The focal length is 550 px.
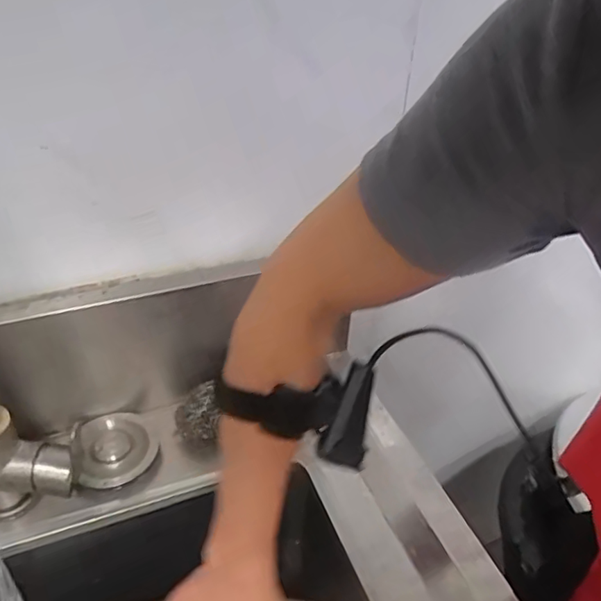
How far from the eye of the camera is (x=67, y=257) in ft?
1.556

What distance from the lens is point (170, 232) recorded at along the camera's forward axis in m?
0.497

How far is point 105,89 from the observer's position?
13.15 inches

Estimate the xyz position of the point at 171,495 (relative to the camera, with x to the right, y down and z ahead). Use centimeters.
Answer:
(-12.1, 18.3, 51.3)

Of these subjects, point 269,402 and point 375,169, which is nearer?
point 375,169

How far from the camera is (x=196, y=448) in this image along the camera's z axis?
0.540 m

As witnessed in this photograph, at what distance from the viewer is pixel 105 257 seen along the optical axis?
49.1cm

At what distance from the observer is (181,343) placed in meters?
0.543

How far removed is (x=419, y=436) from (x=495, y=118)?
2.722 feet

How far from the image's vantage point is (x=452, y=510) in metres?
0.464

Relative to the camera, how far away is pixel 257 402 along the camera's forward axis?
0.355 metres

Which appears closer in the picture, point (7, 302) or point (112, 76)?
point (112, 76)

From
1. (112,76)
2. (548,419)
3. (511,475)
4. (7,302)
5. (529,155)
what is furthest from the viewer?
(548,419)

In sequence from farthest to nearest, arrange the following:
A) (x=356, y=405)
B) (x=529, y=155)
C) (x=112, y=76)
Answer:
(x=356, y=405)
(x=112, y=76)
(x=529, y=155)

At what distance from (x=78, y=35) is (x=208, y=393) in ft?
1.116

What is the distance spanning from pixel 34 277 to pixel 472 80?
1.298 ft

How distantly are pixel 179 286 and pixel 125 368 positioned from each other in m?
0.109

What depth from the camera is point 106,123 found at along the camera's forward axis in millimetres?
368

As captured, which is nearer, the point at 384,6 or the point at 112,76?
the point at 112,76

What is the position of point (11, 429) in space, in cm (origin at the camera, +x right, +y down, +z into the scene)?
(-23.8, 10.7, 45.1)

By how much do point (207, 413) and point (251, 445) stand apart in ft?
0.521

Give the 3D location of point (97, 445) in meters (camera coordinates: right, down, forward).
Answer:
(-0.192, 0.137, 0.518)

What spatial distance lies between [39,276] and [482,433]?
2.712 feet
